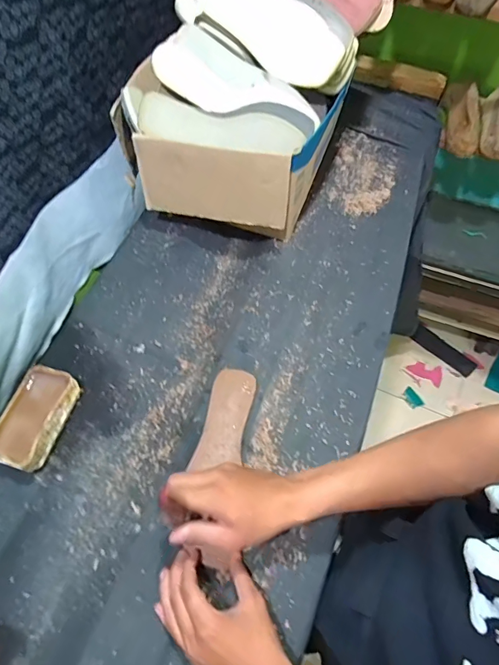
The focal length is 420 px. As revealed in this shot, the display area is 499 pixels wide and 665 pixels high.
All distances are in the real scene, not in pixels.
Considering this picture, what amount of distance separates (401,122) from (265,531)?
829 millimetres

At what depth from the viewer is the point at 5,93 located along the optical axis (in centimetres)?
63.8

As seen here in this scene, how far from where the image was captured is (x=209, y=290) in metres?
0.71

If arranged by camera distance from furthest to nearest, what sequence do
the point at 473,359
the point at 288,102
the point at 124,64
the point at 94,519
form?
the point at 473,359
the point at 124,64
the point at 288,102
the point at 94,519

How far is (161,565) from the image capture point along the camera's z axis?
1.605ft

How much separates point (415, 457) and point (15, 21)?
780 mm

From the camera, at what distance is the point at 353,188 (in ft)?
2.59

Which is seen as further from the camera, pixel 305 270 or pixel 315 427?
pixel 305 270

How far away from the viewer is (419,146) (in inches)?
32.73

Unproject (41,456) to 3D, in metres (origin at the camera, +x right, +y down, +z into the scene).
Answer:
(-0.259, 0.155, 0.522)

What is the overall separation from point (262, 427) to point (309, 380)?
0.317 ft

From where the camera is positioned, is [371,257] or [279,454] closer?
[279,454]

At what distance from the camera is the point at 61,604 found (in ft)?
1.63

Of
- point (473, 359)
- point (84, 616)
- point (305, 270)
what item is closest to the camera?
point (84, 616)

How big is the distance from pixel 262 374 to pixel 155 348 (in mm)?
172

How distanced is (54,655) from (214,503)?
0.869ft

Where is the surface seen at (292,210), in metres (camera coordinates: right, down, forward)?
(0.070, -0.197, 0.679)

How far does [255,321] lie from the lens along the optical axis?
0.65m

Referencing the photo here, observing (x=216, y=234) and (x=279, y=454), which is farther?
(x=216, y=234)

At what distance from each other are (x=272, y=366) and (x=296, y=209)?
10.48 inches

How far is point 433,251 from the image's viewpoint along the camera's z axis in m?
1.05

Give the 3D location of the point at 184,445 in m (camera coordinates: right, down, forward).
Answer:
(-0.087, 0.150, 0.558)

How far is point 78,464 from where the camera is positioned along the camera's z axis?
1.836 ft
